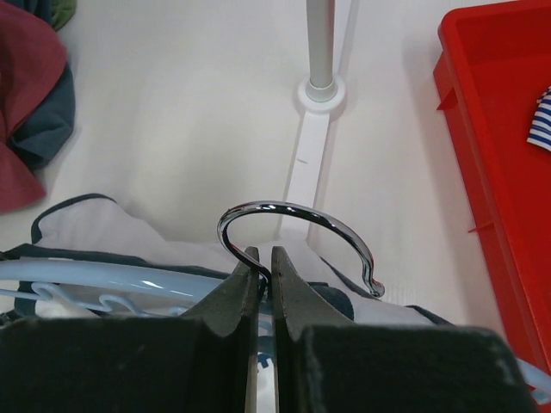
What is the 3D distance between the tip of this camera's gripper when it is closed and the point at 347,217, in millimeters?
233

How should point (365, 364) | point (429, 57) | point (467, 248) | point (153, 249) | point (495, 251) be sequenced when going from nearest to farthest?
point (365, 364) < point (153, 249) < point (495, 251) < point (467, 248) < point (429, 57)

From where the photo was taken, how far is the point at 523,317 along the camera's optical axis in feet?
0.872

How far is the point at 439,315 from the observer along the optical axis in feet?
1.091

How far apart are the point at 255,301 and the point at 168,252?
214mm

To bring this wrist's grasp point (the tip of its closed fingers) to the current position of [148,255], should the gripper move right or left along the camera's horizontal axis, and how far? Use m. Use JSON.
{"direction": "left", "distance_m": 0.102}

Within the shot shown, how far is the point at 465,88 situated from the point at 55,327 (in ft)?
1.211

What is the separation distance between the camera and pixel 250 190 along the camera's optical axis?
1.259 ft

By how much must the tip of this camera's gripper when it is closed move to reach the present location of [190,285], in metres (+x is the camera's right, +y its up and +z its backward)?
(-0.034, -0.014, -0.002)

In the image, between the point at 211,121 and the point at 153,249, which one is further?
the point at 211,121

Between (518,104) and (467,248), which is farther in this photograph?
(518,104)

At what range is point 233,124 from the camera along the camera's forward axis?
0.410 meters

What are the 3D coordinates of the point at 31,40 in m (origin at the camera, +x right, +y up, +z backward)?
(-0.288, 0.200, -0.394)

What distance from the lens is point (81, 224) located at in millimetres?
315

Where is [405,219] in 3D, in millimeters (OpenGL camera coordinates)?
(139, -11, -362)

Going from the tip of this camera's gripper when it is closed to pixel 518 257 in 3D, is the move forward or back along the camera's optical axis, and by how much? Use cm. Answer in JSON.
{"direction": "forward", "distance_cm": 11.9}

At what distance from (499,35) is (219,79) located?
12.75 inches

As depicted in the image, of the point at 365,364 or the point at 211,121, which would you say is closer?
the point at 365,364

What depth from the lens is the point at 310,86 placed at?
1.224 feet

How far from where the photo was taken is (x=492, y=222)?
312mm

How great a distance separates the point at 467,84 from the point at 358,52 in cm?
15.7

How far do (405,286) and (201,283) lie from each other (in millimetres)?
257

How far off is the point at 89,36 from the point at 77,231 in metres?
0.313

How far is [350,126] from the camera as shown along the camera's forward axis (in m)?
0.398

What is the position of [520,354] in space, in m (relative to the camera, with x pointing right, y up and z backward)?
(0.220, -0.130, -0.299)

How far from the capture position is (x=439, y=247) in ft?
1.152

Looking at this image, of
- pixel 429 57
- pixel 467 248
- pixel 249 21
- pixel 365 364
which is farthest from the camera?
pixel 249 21
